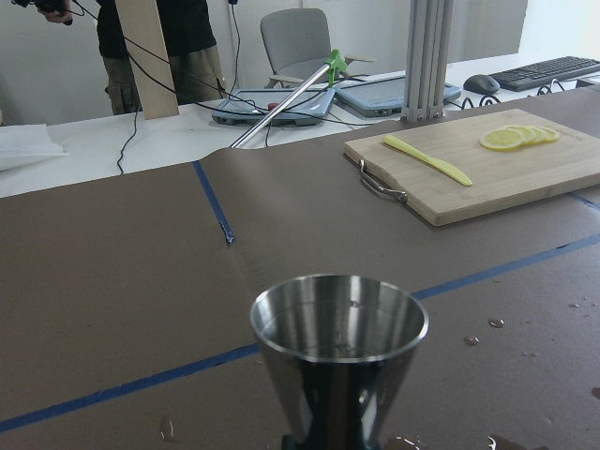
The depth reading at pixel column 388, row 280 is 40.4 cm.
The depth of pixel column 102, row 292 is 41.2 cm.
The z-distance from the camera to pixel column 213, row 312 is 38.1 cm.
